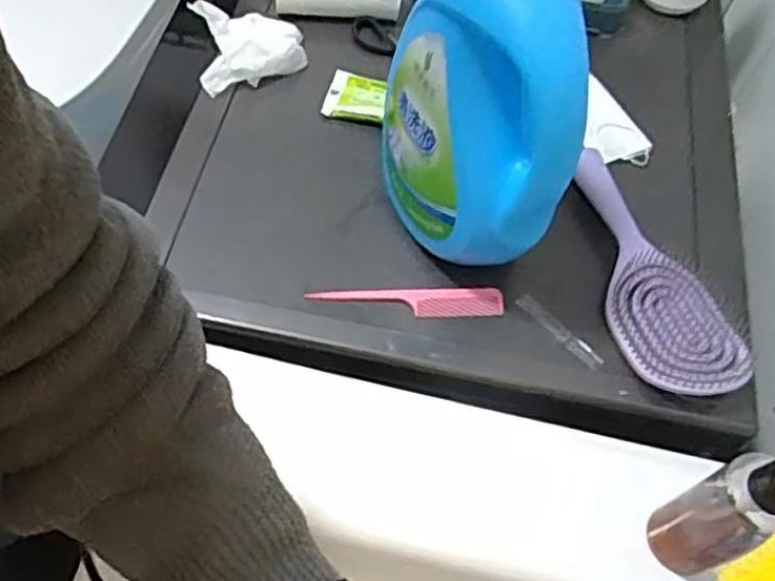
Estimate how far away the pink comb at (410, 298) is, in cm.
58.0
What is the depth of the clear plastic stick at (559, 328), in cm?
57.5
